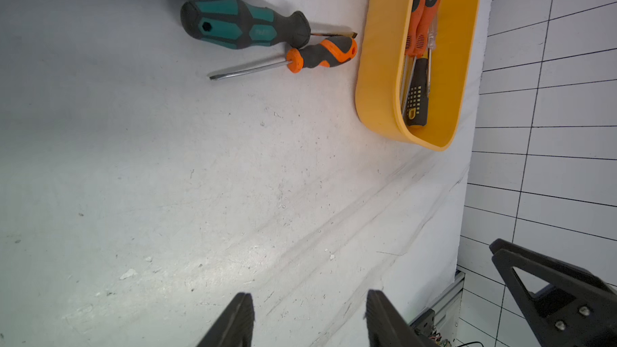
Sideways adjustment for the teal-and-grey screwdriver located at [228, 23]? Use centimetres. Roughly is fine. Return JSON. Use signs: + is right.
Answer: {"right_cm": -5}
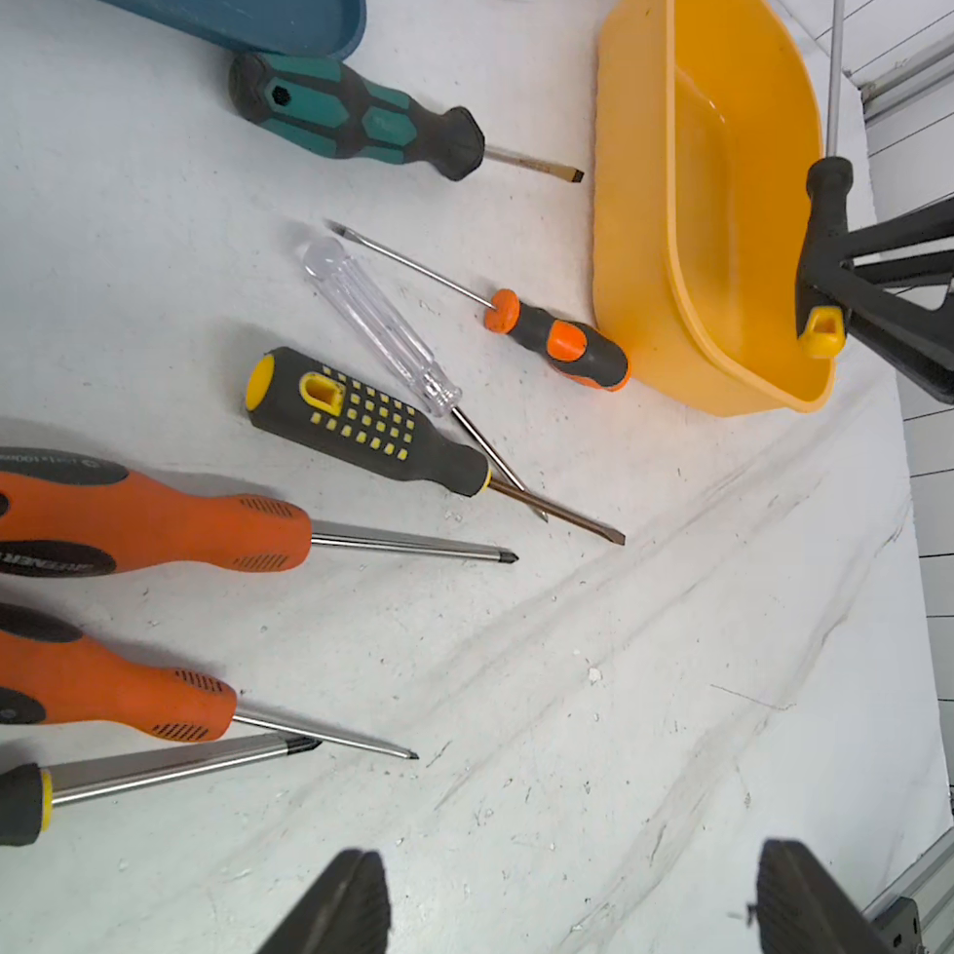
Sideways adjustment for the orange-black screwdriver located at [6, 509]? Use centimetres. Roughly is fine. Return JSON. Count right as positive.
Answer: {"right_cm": -13}
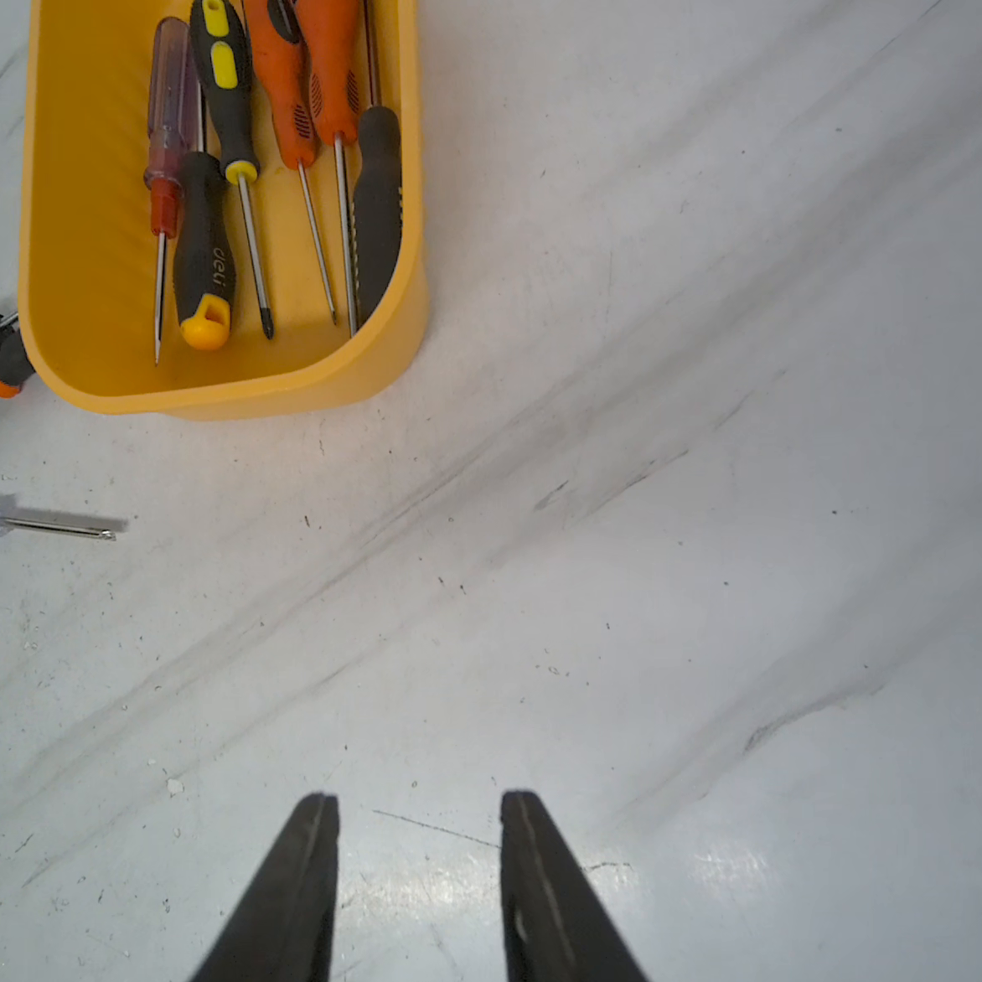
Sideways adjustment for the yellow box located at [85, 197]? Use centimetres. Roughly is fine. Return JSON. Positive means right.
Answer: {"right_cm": -15}
